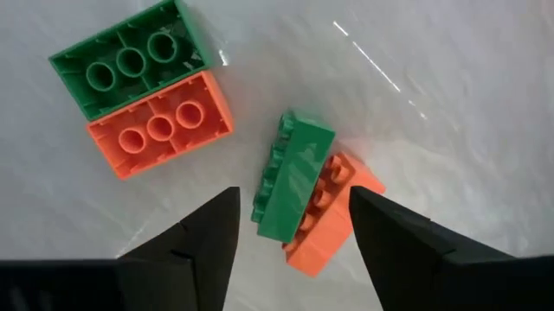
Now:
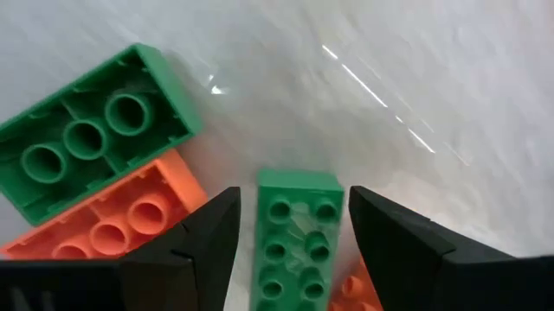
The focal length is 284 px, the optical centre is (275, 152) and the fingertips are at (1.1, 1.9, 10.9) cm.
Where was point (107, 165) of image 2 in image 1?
[143, 83]
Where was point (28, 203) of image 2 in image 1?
[87, 104]
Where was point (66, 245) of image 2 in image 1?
[129, 130]
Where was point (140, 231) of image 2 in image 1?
[183, 125]
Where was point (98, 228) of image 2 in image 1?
[153, 119]
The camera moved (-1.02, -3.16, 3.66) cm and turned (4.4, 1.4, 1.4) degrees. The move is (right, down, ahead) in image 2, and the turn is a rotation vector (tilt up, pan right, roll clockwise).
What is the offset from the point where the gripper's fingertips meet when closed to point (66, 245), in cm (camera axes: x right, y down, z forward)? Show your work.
In image 1: (129, 130)
Lens distortion: small
Without the rotation = (129, 130) rotated by (-4.4, -1.4, -1.4) degrees = (120, 155)
Parallax in y = 155 - 245 = -90 px
Pixels from centre = 155 - 152 = 3 px
Depth = (focal length · move down - pixels from centre · move ahead) / parallax = (284 · (-3.16) - 3 · 3.66) / (-90) = (-897.44 - 10.98) / (-90) = -908.42 / (-90) = 10.1 cm
Right of the camera ≈ -7.6 cm
Down from the camera ≈ 3.4 cm
Offset = (right, down, depth) - fingertips = (-7.6, 3.4, 10.1) - (1.1, 1.9, 10.9) = (-8.7, 1.5, -0.8) cm
Between the fingers? no
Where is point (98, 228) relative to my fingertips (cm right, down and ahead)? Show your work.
In image 1: (153, 119)
Lens distortion: small
Without the rotation = (153, 119) rotated by (-4.4, -1.4, -1.4) degrees = (145, 144)
Parallax in y = 144 - 228 = -84 px
Pixels from centre = 144 - 152 = -8 px
Depth = (focal length · move down - pixels from centre · move ahead) / parallax = (284 · (-3.16) - (-8) · 3.66) / (-84) = (-897.44 - (-29.28)) / (-84) = -868.16 / (-84) = 10.3 cm
Right of the camera = (x - centre x) · depth / focal length = (98 - 275) · 10.3 / 284 = -6.4 cm
Down from the camera = (y - centre y) · depth / focal length = (228 - 152) · 10.3 / 284 = 2.8 cm
Offset = (right, down, depth) - fingertips = (-6.4, 2.8, 10.3) - (1.1, 1.9, 10.9) = (-7.5, 0.9, -0.6) cm
Between the fingers? no
